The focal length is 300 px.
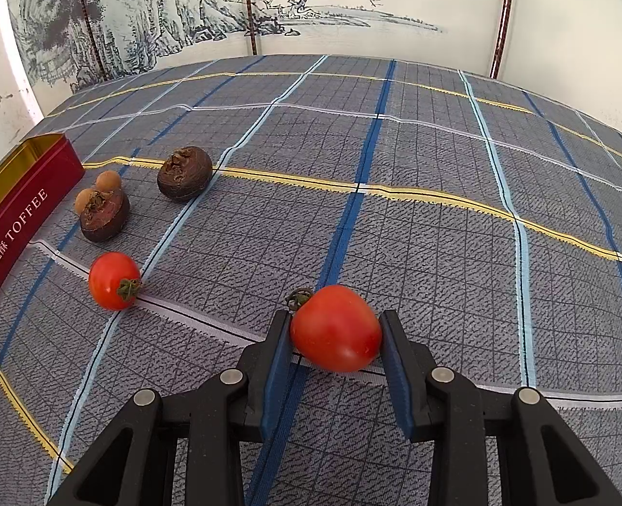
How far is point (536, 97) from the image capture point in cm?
30.4

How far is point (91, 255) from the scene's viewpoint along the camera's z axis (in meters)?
0.167

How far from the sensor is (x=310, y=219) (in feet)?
0.556

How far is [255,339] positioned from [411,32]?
0.556 metres

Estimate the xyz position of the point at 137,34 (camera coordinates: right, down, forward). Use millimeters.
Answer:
(-453, -537, 497)

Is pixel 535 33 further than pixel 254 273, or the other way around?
pixel 535 33

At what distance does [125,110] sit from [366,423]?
0.468 metres

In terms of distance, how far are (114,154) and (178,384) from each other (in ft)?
0.845

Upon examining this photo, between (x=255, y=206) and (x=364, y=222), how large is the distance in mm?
68

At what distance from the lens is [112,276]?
0.125m

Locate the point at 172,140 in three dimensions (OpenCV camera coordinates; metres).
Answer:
(-0.136, -0.106, 0.249)

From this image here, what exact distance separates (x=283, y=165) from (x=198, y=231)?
76 millimetres

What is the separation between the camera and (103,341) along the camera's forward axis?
128 mm

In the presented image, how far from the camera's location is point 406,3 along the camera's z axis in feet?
1.198

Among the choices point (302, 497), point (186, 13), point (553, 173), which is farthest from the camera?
point (186, 13)

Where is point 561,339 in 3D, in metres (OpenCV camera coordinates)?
(0.128, 0.046, 0.108)

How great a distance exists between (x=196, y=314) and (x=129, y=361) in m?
0.045

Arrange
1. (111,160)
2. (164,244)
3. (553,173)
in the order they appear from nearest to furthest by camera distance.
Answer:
(164,244) < (553,173) < (111,160)

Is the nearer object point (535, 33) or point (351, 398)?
point (351, 398)

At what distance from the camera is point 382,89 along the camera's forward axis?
0.288 metres

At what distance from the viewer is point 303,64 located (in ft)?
1.189

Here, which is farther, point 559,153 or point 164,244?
point 559,153

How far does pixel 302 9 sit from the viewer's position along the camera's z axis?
1.415 ft
